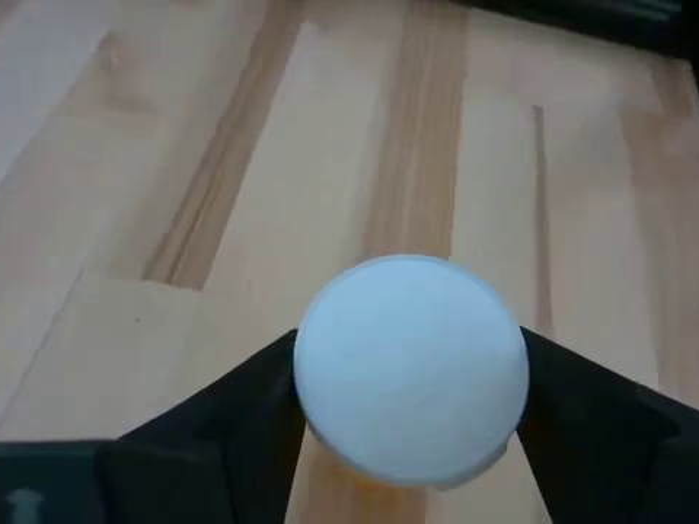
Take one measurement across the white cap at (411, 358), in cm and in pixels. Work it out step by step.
True span ≈ 4.5 cm
Edge pixels: (411, 255), (411, 485)
Apparent span = 485 − 255 = 230 px
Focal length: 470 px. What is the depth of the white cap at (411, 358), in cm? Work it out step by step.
Distance from the camera = focal length × true span ÷ apparent span = 470 × 4.5 ÷ 230 = 9.2 cm
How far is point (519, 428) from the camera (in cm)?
9.4
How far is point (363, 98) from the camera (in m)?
0.232
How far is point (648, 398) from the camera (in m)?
0.069
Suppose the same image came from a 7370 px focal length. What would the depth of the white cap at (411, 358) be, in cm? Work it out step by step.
Distance from the camera = focal length × true span ÷ apparent span = 7370 × 4.5 ÷ 230 = 144.2 cm
